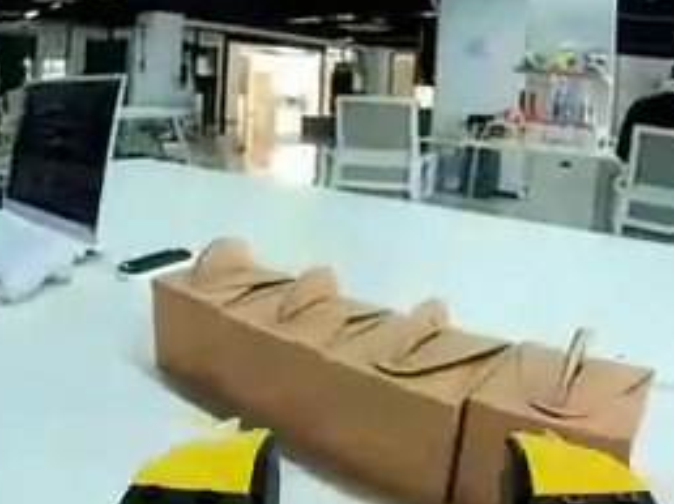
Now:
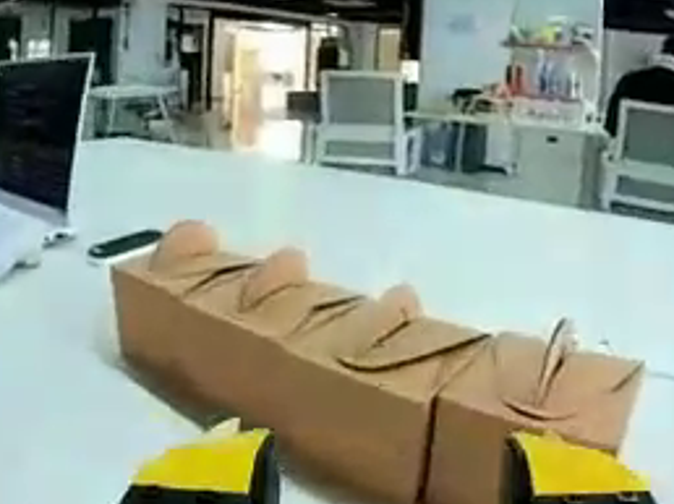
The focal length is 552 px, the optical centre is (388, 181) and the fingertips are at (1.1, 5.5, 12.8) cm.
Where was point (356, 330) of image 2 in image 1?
[388, 340]
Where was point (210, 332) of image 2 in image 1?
[249, 343]
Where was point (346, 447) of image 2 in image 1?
[379, 450]
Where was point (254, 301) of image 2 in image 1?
[291, 313]
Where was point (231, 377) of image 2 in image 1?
[269, 384]
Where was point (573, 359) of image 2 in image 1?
[590, 365]
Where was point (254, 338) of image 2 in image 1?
[294, 347]
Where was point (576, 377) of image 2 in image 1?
[593, 381]
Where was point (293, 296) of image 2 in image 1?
[327, 309]
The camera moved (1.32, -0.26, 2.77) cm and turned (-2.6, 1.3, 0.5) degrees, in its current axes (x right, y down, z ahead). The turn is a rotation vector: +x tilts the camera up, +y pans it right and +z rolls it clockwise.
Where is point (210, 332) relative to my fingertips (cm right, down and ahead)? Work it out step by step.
In image 1: (249, 343)
Lens distortion: too large to triangulate
Depth ≈ 34.6 cm
Right of the camera ≈ -12.0 cm
Down from the camera ≈ 10.2 cm
From the fingertips = (right, down, depth) - fingertips = (-12.0, 10.2, 34.6) - (1.1, 5.5, 12.8) = (-13.1, 4.7, 21.8) cm
Between the fingers? no
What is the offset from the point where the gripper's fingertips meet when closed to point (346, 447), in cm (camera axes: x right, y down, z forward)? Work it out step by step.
In image 1: (379, 450)
Lens distortion: significant, but it mostly cancels in the depth
With the camera's turn undone = (379, 450) rotated by (2.6, -1.3, -0.5) degrees = (369, 420)
Parallax in y = 420 - 447 = -27 px
Pixels from centre = 420 - 181 = 239 px
Depth = (focal length · move down - pixels from centre · move ahead) / parallax = (552 · (-0.26) - 239 · 2.77) / (-27) = (-143.52 - 662.03) / (-27) = -805.55 / (-27) = 29.8 cm
Right of the camera ≈ -2.5 cm
Down from the camera ≈ 15.7 cm
From the fingertips = (right, down, depth) - fingertips = (-2.5, 15.7, 29.8) - (1.1, 5.5, 12.8) = (-3.6, 10.2, 17.0) cm
Between the fingers? no
